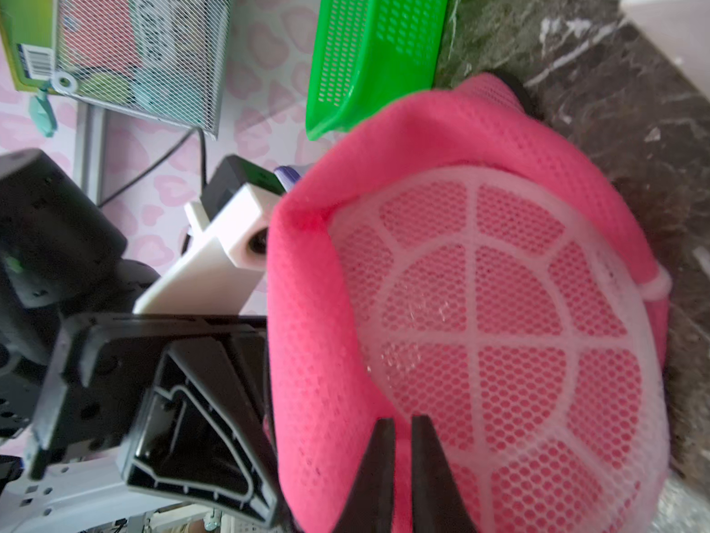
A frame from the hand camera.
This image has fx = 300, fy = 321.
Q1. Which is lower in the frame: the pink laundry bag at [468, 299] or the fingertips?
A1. the fingertips

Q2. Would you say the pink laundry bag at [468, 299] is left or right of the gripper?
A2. right

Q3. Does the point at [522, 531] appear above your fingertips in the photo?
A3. no

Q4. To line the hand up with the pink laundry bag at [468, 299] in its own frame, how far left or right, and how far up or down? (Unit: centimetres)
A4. right by 2.8 / up by 2.1

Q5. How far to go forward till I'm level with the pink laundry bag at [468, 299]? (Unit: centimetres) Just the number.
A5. 4.0

